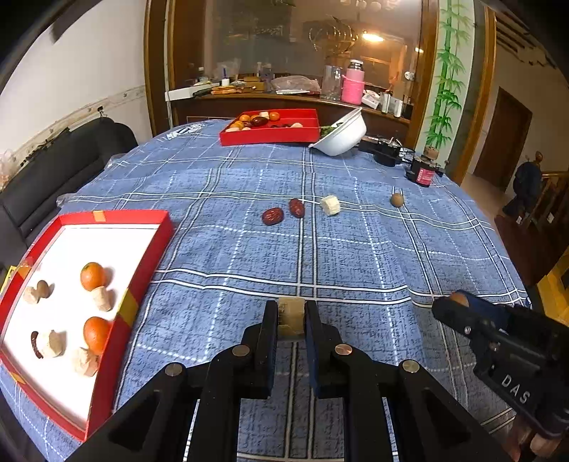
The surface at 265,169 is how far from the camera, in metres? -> 0.341 m
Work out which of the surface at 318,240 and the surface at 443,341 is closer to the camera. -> the surface at 443,341
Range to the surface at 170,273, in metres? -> 0.202 m
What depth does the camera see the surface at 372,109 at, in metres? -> 0.648 m
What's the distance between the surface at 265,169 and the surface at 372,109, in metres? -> 0.620 m
